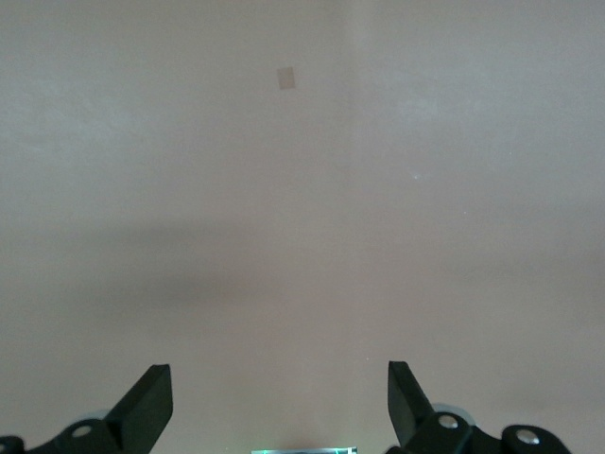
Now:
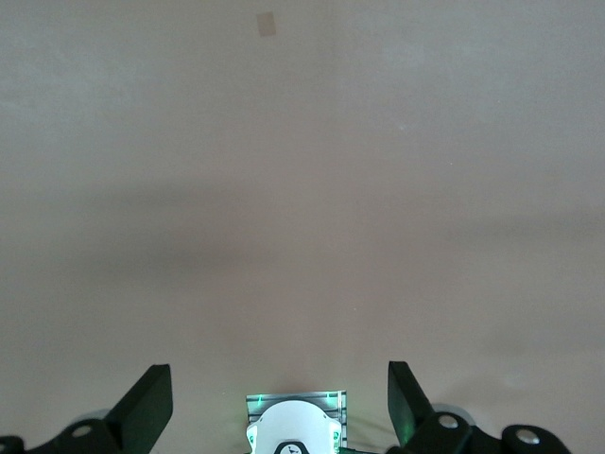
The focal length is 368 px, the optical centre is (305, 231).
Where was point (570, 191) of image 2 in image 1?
[584, 242]
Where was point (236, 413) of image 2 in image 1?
out of view
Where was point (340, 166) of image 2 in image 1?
[355, 214]
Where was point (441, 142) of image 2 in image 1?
[455, 191]
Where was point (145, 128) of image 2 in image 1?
[163, 172]
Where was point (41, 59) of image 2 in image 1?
[69, 106]
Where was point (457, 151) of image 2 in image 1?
[470, 201]
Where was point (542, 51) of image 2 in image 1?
[550, 108]
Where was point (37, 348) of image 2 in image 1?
[34, 394]
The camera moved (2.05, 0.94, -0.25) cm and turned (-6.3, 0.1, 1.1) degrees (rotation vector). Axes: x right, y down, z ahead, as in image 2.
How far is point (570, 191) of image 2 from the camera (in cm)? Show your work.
In image 1: (584, 242)
Lens distortion: small
Corrected for the turn = (584, 242) rotated by (6.3, -0.1, -1.1) degrees = (584, 196)
Parallax in x = 584 - 570 = 14 px
Pixels from centre = 584 - 305 = 279 px
Depth = (focal length * move right - pixels from centre * move ahead) / parallax = (368 * 2.05 - 279 * (-0.25)) / 14 = (754.4 - (-69.75)) / 14 = 824.15 / 14 = 58.9 cm
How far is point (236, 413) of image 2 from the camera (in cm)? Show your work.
In image 1: out of view, so can't triangulate
Depth by eye ~ 73.2 cm
